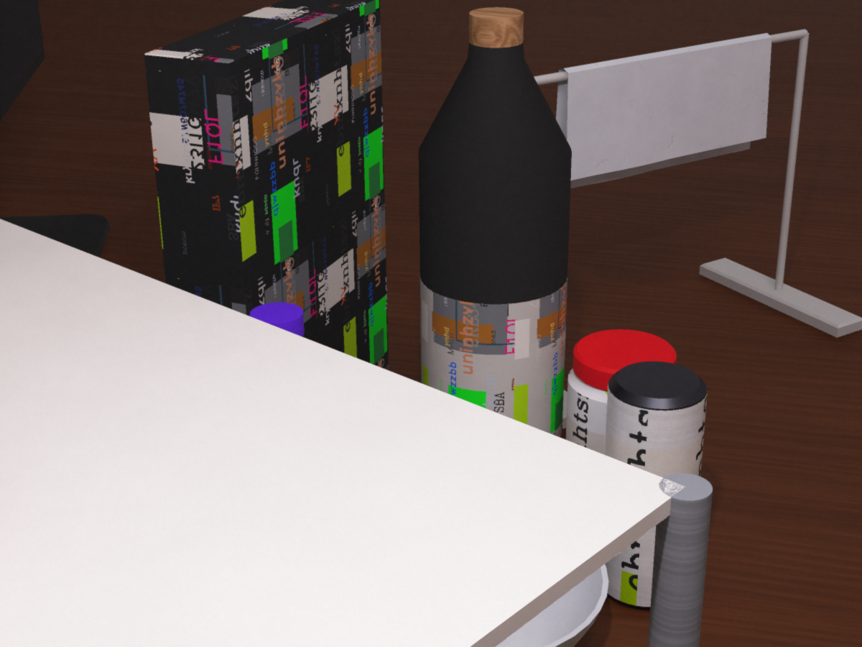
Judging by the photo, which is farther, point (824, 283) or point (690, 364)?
point (824, 283)

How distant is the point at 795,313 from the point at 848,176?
1.309 ft

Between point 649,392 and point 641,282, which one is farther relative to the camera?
point 641,282

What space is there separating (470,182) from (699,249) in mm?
573

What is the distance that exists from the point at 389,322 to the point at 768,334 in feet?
1.009

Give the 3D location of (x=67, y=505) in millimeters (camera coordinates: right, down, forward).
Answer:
(-120, 60, 458)

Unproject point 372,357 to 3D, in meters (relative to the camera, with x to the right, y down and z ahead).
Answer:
(-0.044, 0.025, 1.030)

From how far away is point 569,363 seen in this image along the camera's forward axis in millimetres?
1071

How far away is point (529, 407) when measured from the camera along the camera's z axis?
2.696 ft

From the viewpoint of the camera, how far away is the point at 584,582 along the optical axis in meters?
0.756

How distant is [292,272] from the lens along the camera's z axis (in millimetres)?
891

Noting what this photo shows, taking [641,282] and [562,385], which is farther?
[641,282]

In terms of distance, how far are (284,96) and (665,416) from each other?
0.307m

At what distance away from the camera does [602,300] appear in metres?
1.183

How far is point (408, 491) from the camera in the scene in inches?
18.28

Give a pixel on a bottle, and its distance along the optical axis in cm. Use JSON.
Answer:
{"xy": [496, 233], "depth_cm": 77.1}

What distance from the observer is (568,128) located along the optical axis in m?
0.977

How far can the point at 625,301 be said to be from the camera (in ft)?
3.870
